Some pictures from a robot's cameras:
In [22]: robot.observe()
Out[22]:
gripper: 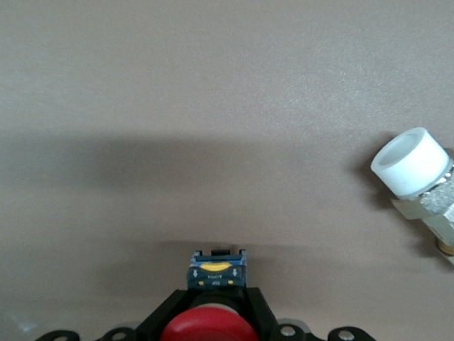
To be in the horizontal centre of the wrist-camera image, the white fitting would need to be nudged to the left.
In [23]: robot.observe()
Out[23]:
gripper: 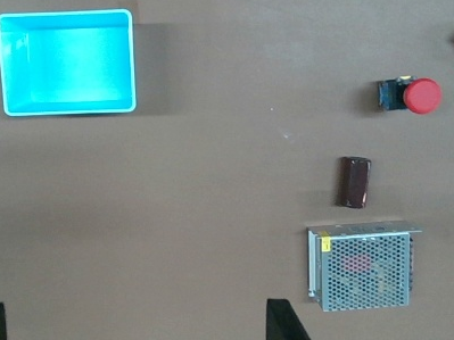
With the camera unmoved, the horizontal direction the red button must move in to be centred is left.
